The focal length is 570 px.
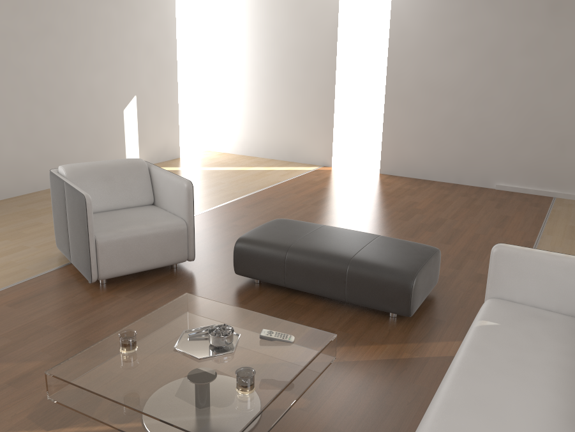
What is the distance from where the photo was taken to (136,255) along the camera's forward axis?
3900 mm

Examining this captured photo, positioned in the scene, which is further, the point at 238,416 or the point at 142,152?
the point at 142,152

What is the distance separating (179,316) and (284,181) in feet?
14.0

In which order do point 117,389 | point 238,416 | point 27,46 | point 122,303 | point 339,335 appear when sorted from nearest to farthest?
1. point 238,416
2. point 117,389
3. point 339,335
4. point 122,303
5. point 27,46

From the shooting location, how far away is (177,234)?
4.04 m

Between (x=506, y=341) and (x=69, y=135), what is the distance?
216 inches

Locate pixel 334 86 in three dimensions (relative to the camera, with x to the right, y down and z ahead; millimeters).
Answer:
(625, -1733, 7544)

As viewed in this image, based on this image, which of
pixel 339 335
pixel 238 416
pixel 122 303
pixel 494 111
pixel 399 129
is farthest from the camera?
pixel 399 129

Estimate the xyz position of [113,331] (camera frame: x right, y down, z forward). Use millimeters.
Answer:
(-997, 663, 3280)

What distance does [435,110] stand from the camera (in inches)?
274

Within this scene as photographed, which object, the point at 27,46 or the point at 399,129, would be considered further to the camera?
the point at 399,129

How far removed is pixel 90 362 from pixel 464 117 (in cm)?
560

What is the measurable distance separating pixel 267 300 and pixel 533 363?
71.2 inches

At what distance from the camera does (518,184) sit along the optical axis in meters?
6.69

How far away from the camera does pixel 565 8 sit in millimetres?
6010

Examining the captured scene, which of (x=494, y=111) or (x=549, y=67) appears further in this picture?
(x=494, y=111)

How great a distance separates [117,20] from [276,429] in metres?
5.78

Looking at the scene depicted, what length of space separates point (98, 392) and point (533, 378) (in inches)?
66.7

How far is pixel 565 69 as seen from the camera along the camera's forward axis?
6150mm

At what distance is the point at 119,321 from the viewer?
11.2 ft

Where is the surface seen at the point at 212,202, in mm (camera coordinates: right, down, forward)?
(-781, -138, 5947)

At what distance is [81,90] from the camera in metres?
6.52

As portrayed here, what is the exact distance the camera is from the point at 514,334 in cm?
254
